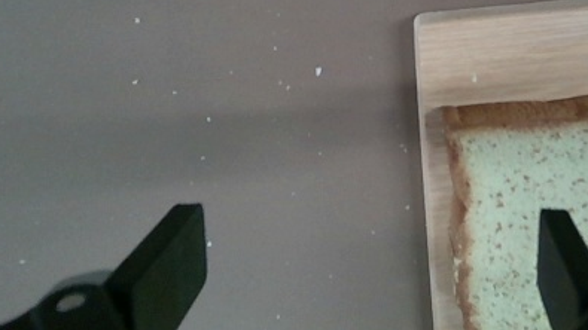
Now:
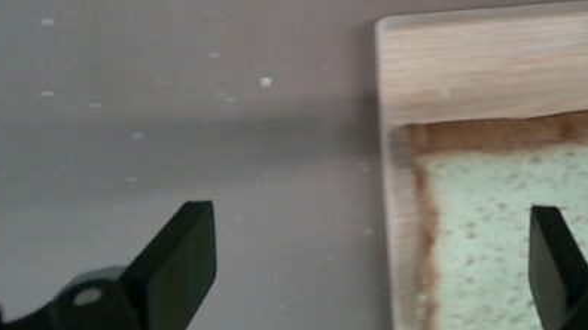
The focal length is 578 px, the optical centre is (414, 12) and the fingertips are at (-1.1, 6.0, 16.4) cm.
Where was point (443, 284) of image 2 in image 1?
[476, 250]
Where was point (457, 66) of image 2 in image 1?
[485, 54]
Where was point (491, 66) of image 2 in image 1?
[514, 54]
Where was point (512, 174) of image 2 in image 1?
[535, 149]
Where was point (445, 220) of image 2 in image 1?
[477, 190]
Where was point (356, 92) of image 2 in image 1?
[397, 81]
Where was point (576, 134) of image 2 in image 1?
out of view
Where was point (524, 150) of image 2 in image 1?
[545, 127]
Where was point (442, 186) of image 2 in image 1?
[473, 159]
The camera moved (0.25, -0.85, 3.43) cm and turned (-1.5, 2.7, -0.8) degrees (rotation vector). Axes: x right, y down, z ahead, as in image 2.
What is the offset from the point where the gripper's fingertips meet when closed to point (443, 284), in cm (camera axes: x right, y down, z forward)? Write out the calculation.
In image 1: (476, 250)
Lens distortion: small
Corrected for the turn = (476, 250) rotated by (1.5, -2.7, 0.8) degrees = (445, 232)
Parallax in y = 232 - 284 = -52 px
Pixels from centre = 232 - 12 = 220 px
Depth = (focal length * move down - pixels from centre * move ahead) / parallax = (578 * (-0.85) - 220 * 3.43) / (-52) = (-491.3 - 754.6) / (-52) = -1245.9 / (-52) = 24.0 cm
Right of the camera = (x - centre x) * depth / focal length = (443 - 414) * 24.0 / 578 = 1.2 cm
Down from the camera = (y - centre y) * depth / focal length = (284 - 12) * 24.0 / 578 = 11.3 cm
From the fingertips = (right, down, depth) - fingertips = (1.2, 11.3, 24.0) - (-1.1, 6.0, 16.4) = (2.3, 5.3, 7.6) cm
Is that point where the fingertips would close? no
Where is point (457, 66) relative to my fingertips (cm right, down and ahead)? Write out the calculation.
In image 1: (485, 54)
Lens distortion: small
Corrected for the turn = (485, 54) rotated by (1.5, -2.7, 0.8) degrees = (457, 39)
Parallax in y = 39 - 66 = -27 px
Pixels from centre = 39 - 12 = 27 px
Depth = (focal length * move down - pixels from centre * move ahead) / parallax = (578 * (-0.85) - 27 * 3.43) / (-27) = (-491.3 - 92.61) / (-27) = -583.91 / (-27) = 21.6 cm
Right of the camera = (x - centre x) * depth / focal length = (457 - 414) * 21.6 / 578 = 1.6 cm
Down from the camera = (y - centre y) * depth / focal length = (66 - 12) * 21.6 / 578 = 2.0 cm
From the fingertips = (right, down, depth) - fingertips = (1.6, 2.0, 21.6) - (-1.1, 6.0, 16.4) = (2.7, -4.0, 5.2) cm
Is that point where the fingertips would close? no
